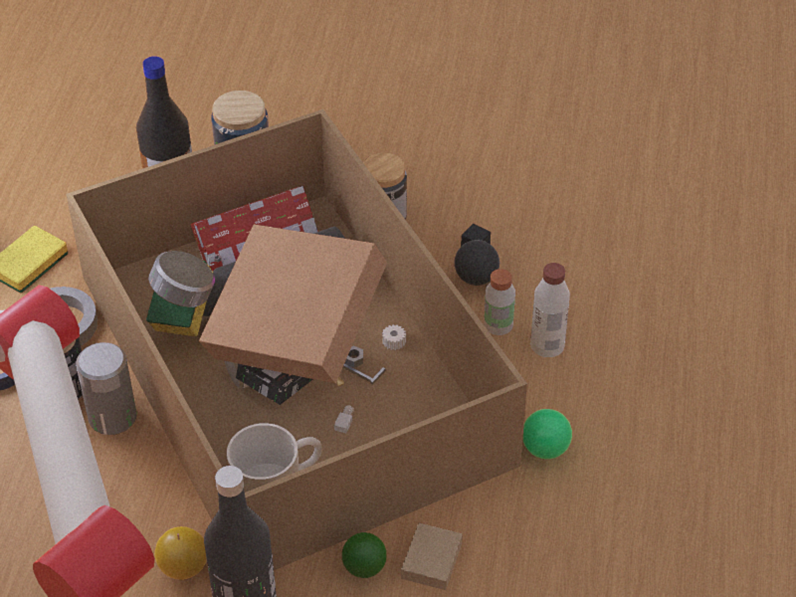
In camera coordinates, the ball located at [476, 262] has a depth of 2.38 m.
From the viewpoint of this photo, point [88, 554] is 1.61 m away.
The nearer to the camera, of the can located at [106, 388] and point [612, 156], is the can located at [106, 388].
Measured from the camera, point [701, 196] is 2.56 m away.
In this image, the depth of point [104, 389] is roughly 2.17 m.
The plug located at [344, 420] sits 2.24 m from the camera.
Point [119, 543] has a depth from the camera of 1.62 m.
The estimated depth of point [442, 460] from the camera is 2.10 m.
